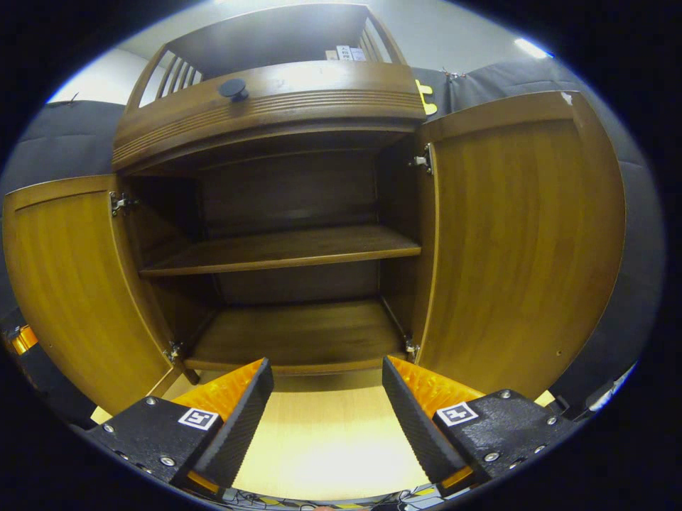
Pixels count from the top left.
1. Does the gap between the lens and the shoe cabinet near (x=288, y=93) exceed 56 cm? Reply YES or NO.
NO.
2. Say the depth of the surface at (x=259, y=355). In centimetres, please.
Looks like 44 cm.
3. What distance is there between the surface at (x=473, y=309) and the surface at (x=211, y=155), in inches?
That's roughly 20 in.
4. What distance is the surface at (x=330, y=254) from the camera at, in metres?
Somewhere near 0.33 m.
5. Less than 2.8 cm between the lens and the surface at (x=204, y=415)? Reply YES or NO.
NO.
